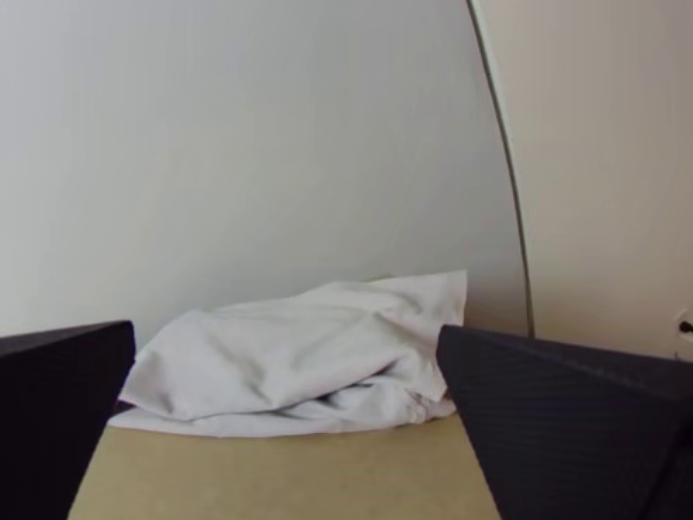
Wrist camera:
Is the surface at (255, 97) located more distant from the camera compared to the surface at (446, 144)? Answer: No.
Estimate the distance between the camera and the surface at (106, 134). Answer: Approx. 0.502 meters.
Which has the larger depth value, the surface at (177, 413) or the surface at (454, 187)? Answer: The surface at (454, 187).
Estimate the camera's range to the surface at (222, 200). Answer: Approx. 0.569 meters.
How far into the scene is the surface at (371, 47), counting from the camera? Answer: Approx. 0.597 meters.
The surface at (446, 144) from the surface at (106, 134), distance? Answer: Approx. 0.454 meters.
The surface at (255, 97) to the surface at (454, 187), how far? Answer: Approx. 0.309 meters.
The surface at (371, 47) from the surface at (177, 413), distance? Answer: Approx. 0.501 meters.
